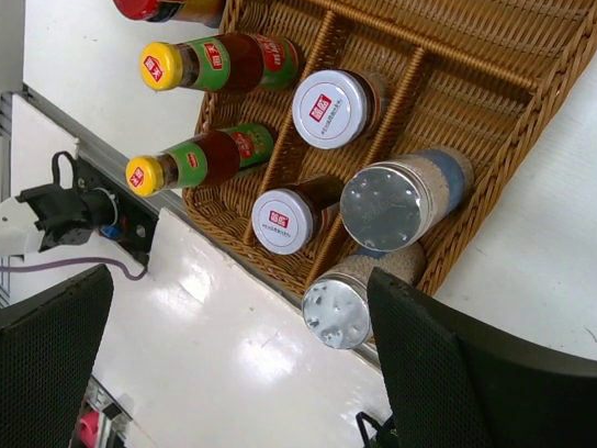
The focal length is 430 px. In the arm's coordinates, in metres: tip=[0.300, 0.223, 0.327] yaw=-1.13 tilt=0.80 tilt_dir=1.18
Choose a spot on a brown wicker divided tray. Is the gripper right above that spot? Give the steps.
Brown wicker divided tray: pixel (520, 22)
Spot straight below the gripper: (390, 188)
Offset right in the image ≈ 0.042 m
Offset up in the image ≈ 0.110 m
Image right, in the arm's axes = (cos(yaw), sin(yaw)) = (cos(-1.13), sin(-1.13)) = (0.427, -0.904)
Image up, in the arm's axes = (-sin(yaw), cos(yaw)) = (0.904, 0.427)
Move = offset right × image right + offset up × image up = 0.042 × (0.427, -0.904) + 0.110 × (0.904, 0.427) = (0.117, 0.009) m
Target = tip + move = (0.300, 0.223) + (0.117, 0.009) = (0.417, 0.232) m
Distance to move = √(0.117² + 0.009²) = 0.117 m
Lined up (within 0.02 m)? 0.117 ≥ 0.02, so no
